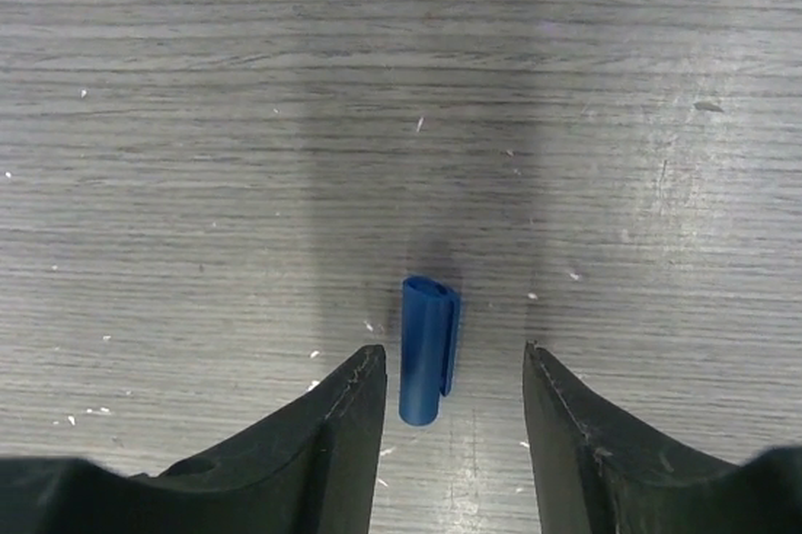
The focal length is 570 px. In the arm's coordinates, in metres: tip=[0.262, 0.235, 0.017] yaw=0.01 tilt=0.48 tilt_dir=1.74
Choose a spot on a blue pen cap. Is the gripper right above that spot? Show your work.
Blue pen cap: at (431, 303)
Where the gripper would land: (450, 353)
Offset right in the image ≈ -0.004 m
Offset up in the image ≈ 0.016 m
Image right, in the arm's axes = (cos(yaw), sin(yaw)) = (cos(0.01), sin(0.01)) = (1.000, 0.010)
Image up, in the arm's axes = (-sin(yaw), cos(yaw)) = (-0.010, 1.000)
Move = offset right × image right + offset up × image up = -0.004 × (1.000, 0.010) + 0.016 × (-0.010, 1.000) = (-0.004, 0.016) m
Target = tip + move = (0.262, 0.235) + (-0.004, 0.016) = (0.258, 0.251) m
Distance to move = √((-0.004)² + 0.016²) = 0.016 m
Lined up (within 0.02 m)? 0.016 < 0.02, so yes
